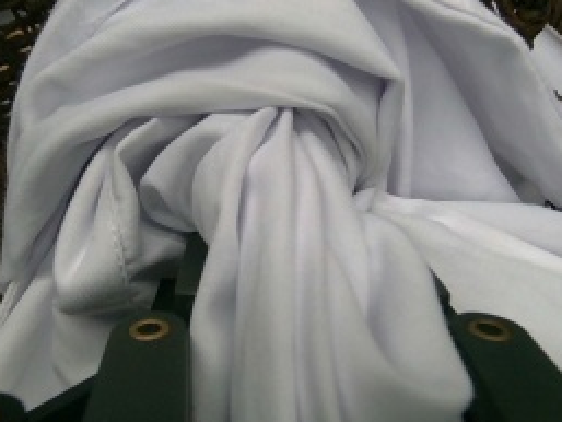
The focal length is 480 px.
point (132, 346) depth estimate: 6.9 centimeters
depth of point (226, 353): 7.3 centimeters
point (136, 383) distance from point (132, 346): 0.9 centimeters
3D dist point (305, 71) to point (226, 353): 5.7 centimeters
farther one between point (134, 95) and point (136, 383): Point (134, 95)
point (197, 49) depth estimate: 9.8 centimeters
